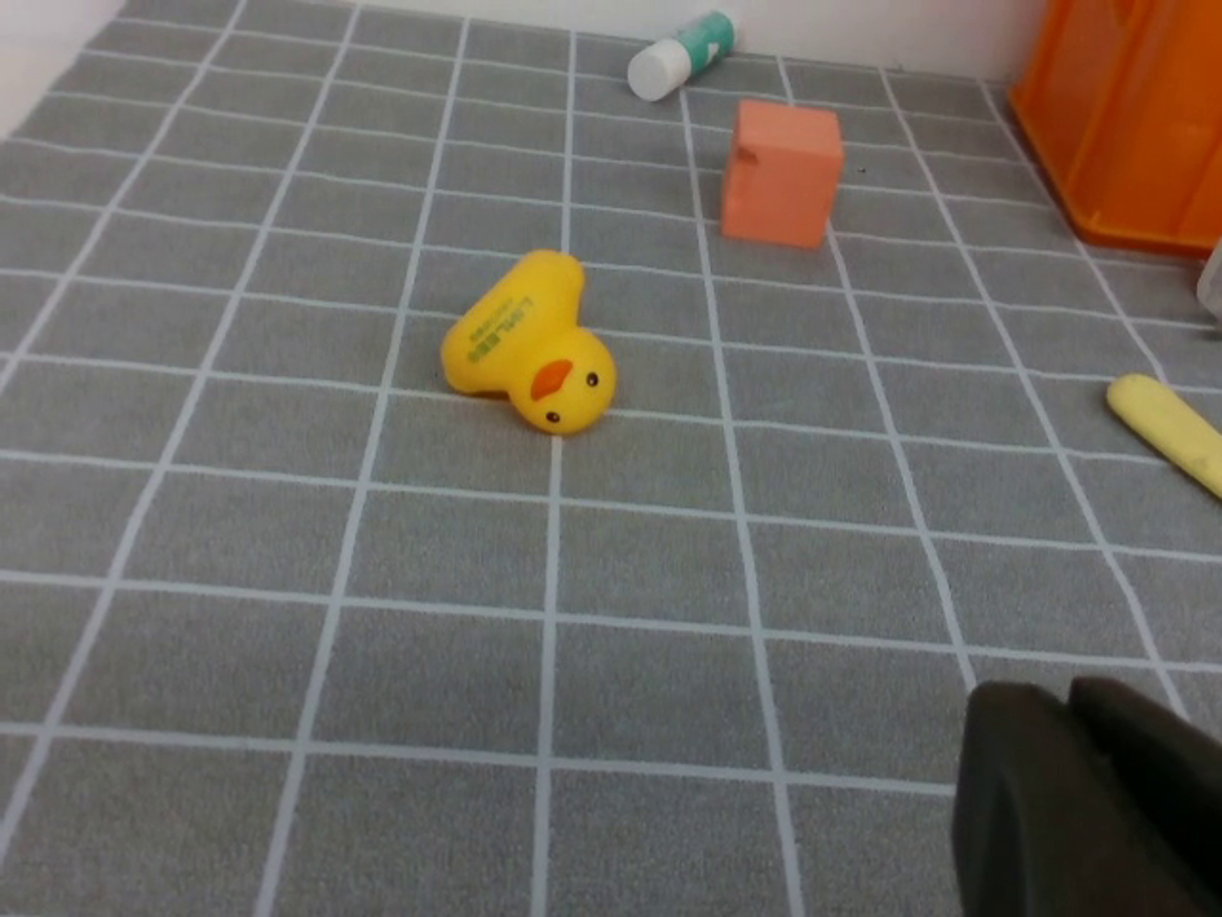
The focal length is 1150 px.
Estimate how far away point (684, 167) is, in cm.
43.7
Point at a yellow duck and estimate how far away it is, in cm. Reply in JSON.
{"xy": [520, 344], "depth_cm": 29.1}
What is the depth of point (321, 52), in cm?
47.2
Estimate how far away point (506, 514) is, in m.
0.284
